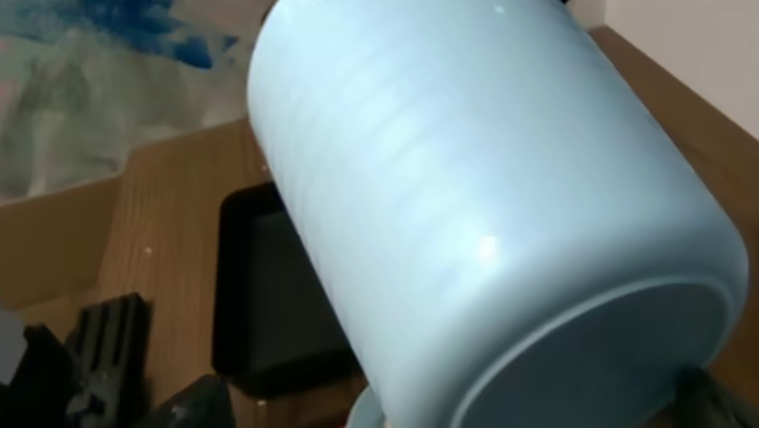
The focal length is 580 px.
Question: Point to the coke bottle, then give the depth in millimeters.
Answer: not in view

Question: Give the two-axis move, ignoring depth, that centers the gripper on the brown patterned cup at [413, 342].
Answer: not found

